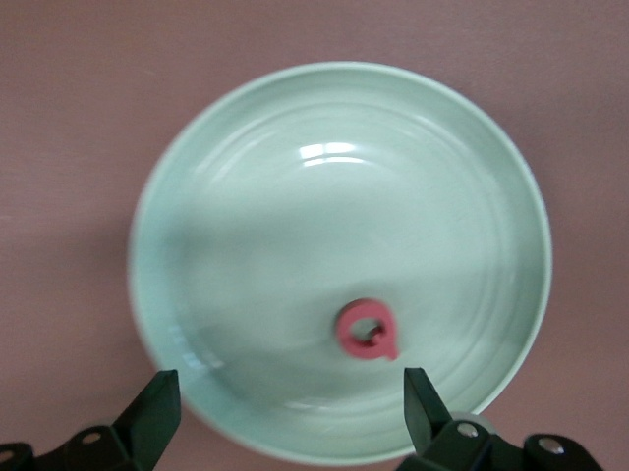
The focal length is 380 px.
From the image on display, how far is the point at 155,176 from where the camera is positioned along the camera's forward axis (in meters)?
0.17

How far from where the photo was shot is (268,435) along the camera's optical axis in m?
0.20

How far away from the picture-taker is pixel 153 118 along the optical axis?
7.46 inches

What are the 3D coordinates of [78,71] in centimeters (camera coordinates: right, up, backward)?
(-11.7, 8.2, -18.5)

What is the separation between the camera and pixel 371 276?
0.20 meters

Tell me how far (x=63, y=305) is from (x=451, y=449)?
0.21 m

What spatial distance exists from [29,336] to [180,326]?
0.305 feet

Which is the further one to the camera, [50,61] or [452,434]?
[50,61]

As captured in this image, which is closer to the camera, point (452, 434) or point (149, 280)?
point (452, 434)

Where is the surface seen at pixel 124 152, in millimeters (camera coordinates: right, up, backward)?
(-98, 43, -193)

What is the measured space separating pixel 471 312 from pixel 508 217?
0.177ft

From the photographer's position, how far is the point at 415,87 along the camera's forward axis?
16.3 centimetres

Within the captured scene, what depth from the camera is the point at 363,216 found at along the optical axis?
0.19 meters

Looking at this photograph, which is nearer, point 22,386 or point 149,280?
point 149,280

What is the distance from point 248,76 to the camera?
0.609 ft

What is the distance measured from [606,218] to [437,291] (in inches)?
3.84

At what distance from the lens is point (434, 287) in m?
0.20

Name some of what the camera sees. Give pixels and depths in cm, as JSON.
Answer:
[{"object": "red letter", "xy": [369, 331], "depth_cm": 20.4}]
